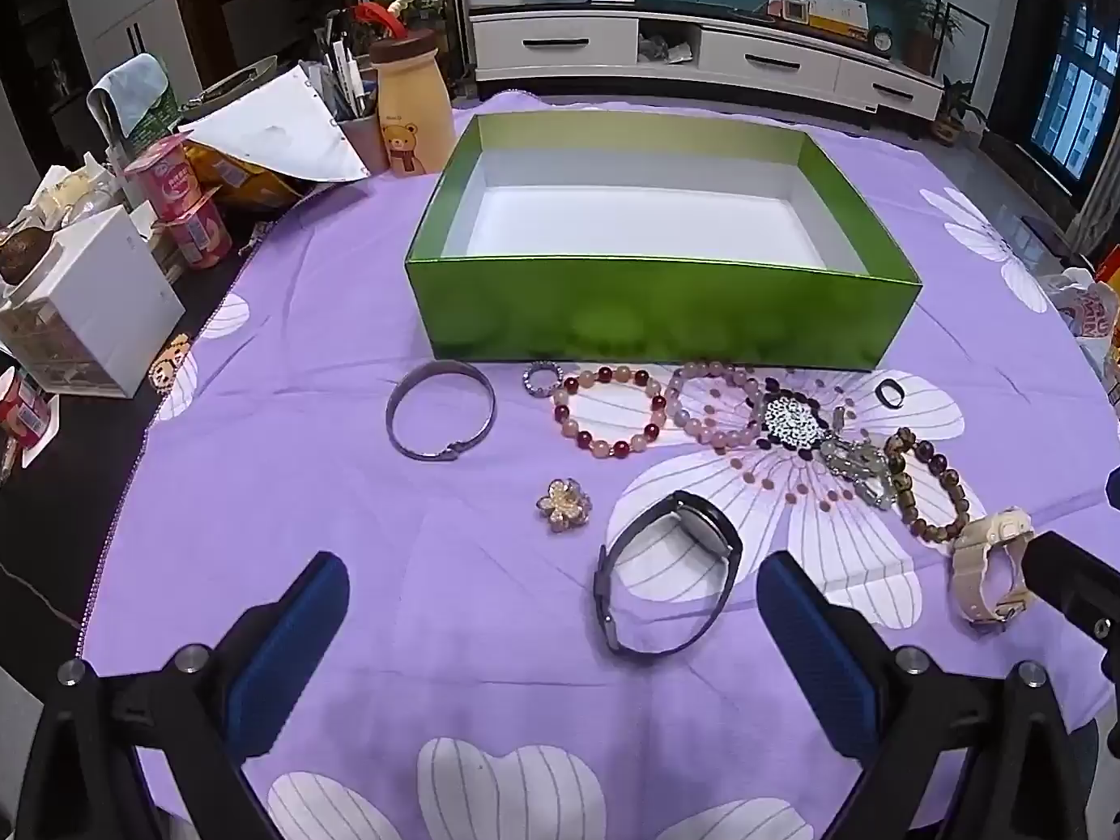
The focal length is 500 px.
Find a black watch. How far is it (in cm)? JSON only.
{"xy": [665, 571], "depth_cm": 21.0}
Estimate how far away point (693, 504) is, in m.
0.197
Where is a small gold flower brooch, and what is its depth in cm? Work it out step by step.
Location: (565, 505)
Edges: (549, 483), (578, 527)
Size in the image = √((578 - 549)² + (527 - 483)²) = 53 px
Real size ≈ 2.4 cm
Depth = focal length · real size / size in the image = 500 · 2.4 / 53 = 22.6 cm
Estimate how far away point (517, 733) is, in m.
0.171
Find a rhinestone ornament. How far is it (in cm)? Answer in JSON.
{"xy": [860, 469], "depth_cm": 22.9}
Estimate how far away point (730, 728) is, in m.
0.166
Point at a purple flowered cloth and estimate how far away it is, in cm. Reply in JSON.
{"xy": [389, 547], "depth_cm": 22.1}
